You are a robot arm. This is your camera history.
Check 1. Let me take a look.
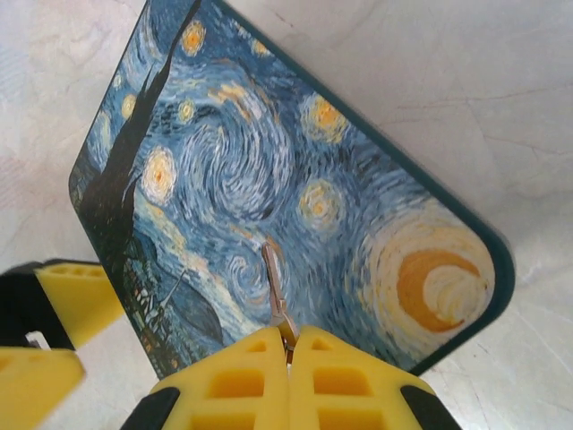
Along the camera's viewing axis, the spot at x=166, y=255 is 14.0cm out.
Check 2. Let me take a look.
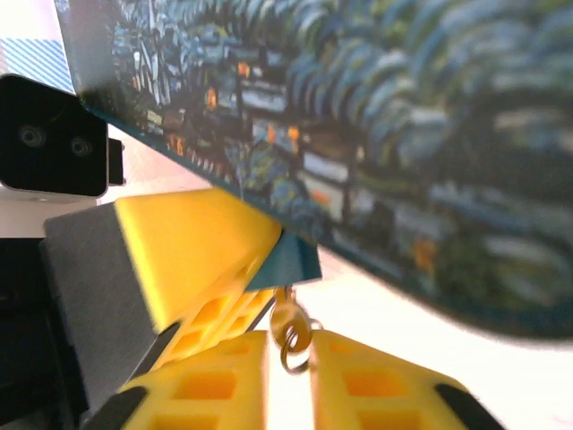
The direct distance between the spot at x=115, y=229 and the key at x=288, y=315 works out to 4.9cm.
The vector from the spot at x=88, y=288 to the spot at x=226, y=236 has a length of 4.1cm.
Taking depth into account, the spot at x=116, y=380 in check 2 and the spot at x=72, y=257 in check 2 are 3.5cm apart.
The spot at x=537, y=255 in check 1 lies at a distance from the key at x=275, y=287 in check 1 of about 10.4cm.
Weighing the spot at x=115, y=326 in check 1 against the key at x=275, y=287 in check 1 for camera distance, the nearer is the key at x=275, y=287 in check 1.
